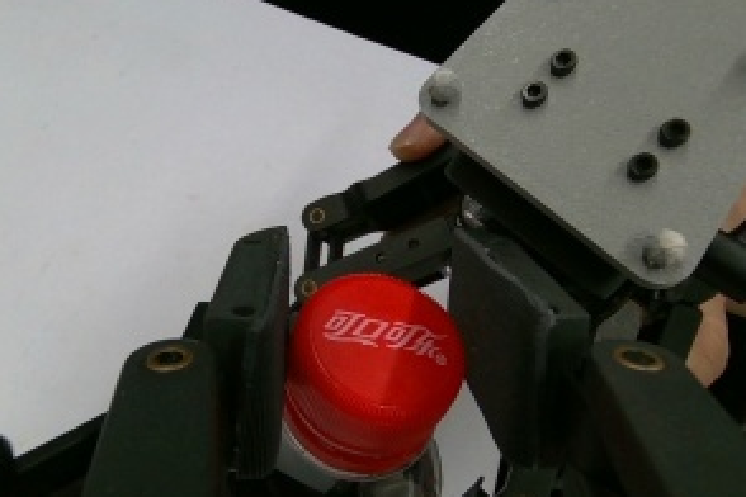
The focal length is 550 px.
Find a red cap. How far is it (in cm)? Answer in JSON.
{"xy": [374, 353], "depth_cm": 9.4}
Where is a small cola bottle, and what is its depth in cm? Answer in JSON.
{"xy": [371, 437], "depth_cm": 9.0}
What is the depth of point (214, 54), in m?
0.443
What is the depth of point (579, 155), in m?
0.104
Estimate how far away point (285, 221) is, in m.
0.360
